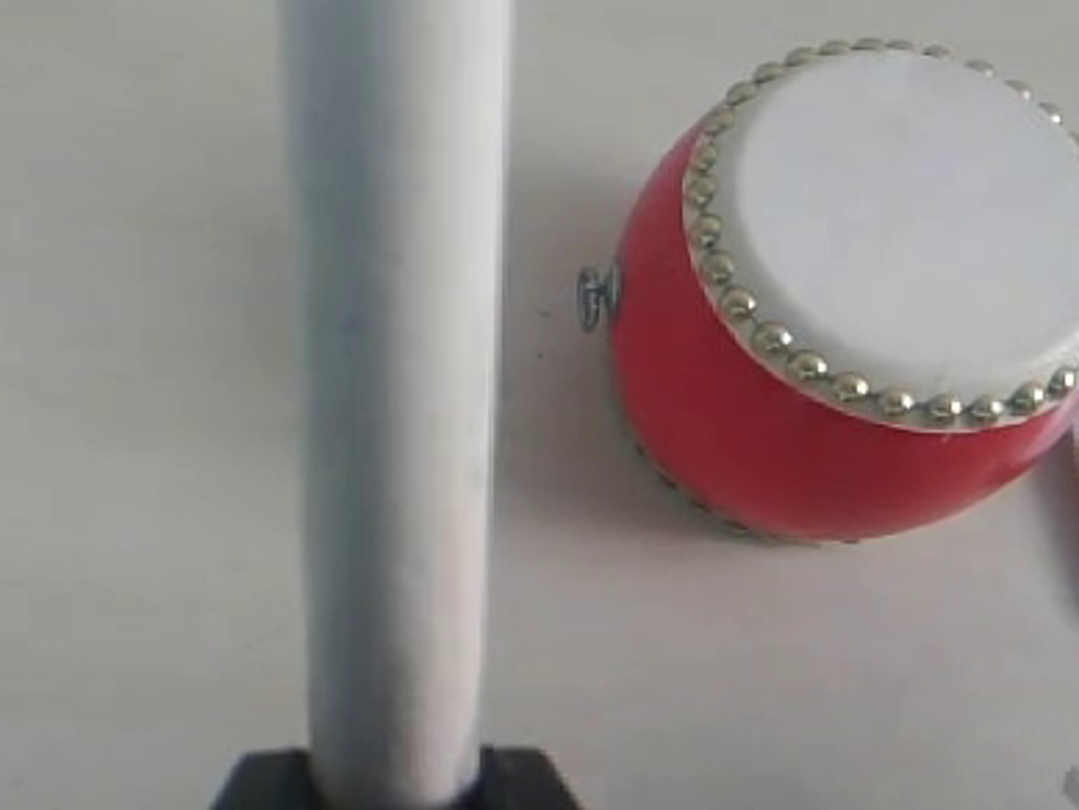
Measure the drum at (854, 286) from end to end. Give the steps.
Real size ≈ 12.8 cm
Endpoints: (696, 128), (1030, 461)
Size in the image = √((1030 - 696)² + (461 - 128)²) = 472 px
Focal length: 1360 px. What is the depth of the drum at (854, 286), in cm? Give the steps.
Depth = focal length × real size / size in the image = 1360 × 12.8 / 472 = 36.9 cm
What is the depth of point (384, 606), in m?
0.094
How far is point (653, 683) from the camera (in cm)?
41.9
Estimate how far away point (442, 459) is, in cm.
8.9
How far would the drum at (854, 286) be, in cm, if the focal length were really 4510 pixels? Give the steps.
Depth = focal length × real size / size in the image = 4510 × 12.8 / 472 = 122.3 cm
